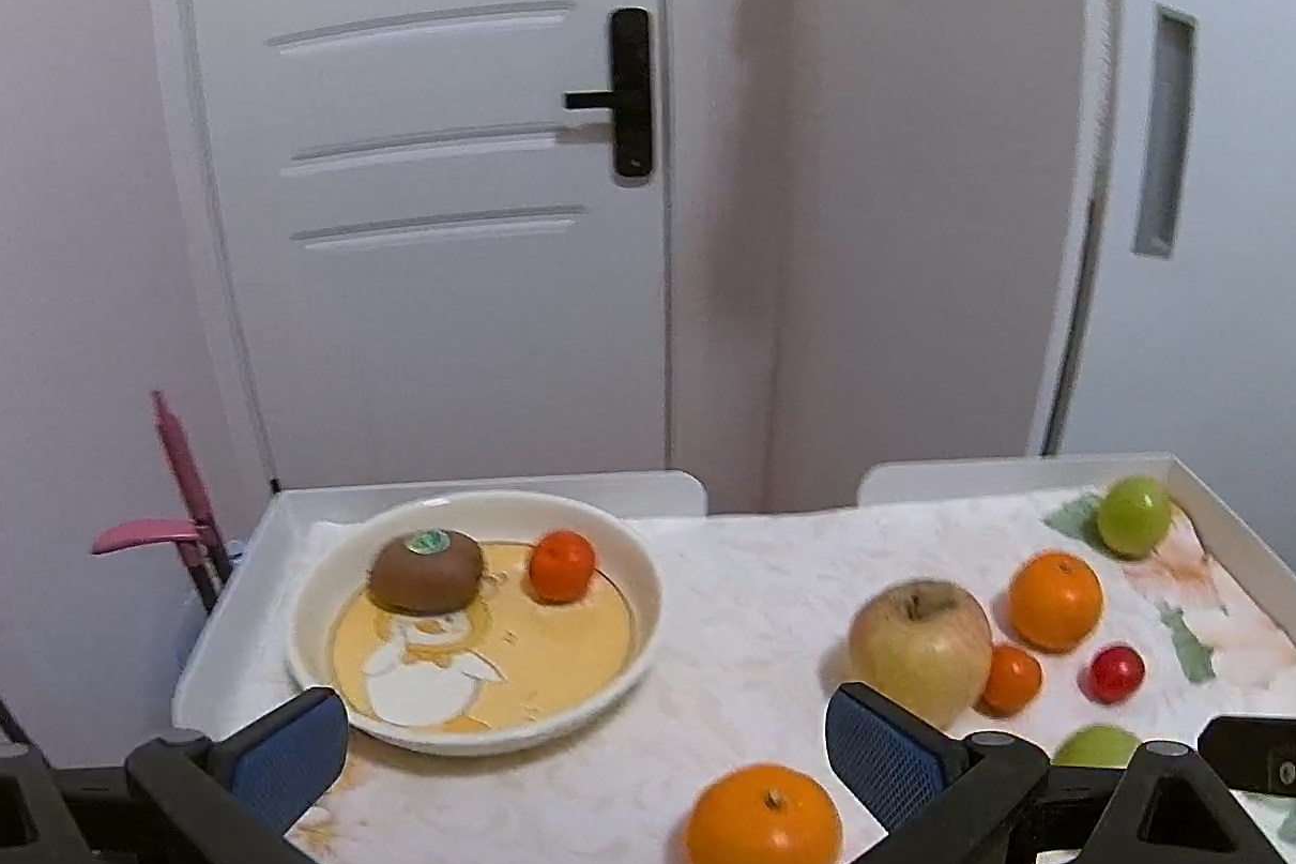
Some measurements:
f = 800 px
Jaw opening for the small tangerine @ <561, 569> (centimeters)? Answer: 4 centimeters
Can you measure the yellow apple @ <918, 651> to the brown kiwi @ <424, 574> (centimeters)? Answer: 25 centimeters
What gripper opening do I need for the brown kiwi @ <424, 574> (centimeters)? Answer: 6 centimeters
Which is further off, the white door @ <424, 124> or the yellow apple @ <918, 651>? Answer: The white door
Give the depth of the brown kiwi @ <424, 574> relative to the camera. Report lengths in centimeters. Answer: 41 centimeters
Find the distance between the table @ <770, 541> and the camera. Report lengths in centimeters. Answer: 48 centimeters
